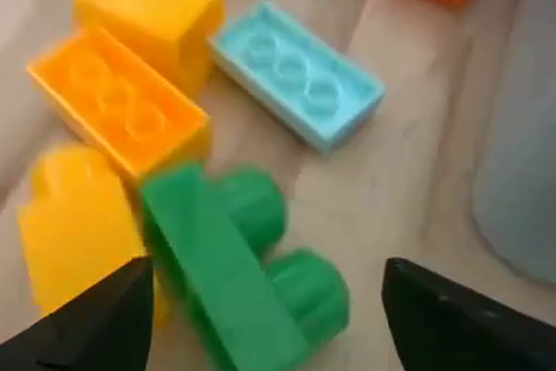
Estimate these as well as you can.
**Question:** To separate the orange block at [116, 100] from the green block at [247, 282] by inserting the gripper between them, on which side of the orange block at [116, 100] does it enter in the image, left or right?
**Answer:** right

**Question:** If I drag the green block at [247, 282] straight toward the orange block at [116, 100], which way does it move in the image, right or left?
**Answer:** left

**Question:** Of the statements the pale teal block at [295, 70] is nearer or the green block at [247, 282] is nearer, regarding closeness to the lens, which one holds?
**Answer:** the green block is nearer

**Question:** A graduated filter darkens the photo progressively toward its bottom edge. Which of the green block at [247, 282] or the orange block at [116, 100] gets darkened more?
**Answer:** the green block

